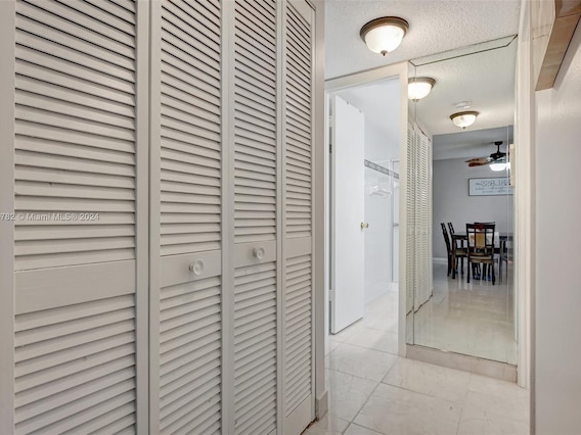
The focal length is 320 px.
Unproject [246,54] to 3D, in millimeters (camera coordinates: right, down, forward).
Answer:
(-172, -633, 1253)

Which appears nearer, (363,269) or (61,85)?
(61,85)

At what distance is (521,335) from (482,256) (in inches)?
29.8

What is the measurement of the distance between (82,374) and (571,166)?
1.18 meters

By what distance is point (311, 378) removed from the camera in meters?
1.75

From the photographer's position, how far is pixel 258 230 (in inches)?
53.2

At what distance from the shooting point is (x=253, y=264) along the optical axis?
4.31 ft

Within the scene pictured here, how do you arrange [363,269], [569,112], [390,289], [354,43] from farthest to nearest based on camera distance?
1. [390,289]
2. [363,269]
3. [354,43]
4. [569,112]

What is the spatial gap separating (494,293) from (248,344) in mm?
2317

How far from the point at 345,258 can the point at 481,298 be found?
125 centimetres

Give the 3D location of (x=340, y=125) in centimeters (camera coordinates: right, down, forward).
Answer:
(50, -93, 322)

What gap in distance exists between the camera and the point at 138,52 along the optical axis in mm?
865

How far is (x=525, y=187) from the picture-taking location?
6.50 feet

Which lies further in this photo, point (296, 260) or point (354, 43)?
point (354, 43)

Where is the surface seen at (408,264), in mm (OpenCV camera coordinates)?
(1011, 407, 2734)

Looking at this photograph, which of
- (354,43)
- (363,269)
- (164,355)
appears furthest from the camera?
(363,269)

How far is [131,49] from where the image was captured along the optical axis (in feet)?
2.81

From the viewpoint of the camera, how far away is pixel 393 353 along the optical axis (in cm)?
273

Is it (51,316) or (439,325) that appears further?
(439,325)

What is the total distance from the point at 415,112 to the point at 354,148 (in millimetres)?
843

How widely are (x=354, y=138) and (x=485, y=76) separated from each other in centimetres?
130

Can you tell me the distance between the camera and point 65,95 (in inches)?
29.0

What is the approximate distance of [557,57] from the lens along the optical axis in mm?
679
